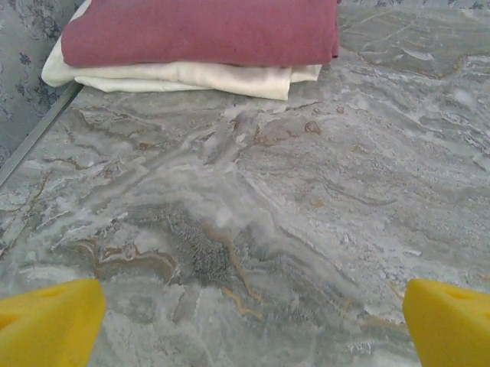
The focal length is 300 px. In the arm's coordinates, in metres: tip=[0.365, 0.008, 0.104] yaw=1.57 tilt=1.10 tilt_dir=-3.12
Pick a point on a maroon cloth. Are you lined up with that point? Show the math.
Maroon cloth: at (118, 32)
Going straight down, the gripper lands at: (259, 345)
Gap right in the image ≈ -0.121 m
Gap up in the image ≈ 0.239 m
Image right, in the arm's axes = (cos(yaw), sin(yaw)) = (cos(1.57), sin(1.57)) = (0.001, 1.000)
Image up, in the arm's axes = (-sin(yaw), cos(yaw)) = (-1.000, 0.001)
Move = gap right * image right + gap up * image up = -0.121 * (0.001, 1.000) + 0.239 * (-1.000, 0.001) = (-0.239, -0.121) m
Goal = tip + move = (0.365, 0.008) + (-0.239, -0.121) = (0.126, -0.113) m
Distance to move = sqrt((-0.239)^2 + (-0.121)^2) = 0.268 m
Lined up (within 0.02 m)? 0.268 >= 0.02, so no
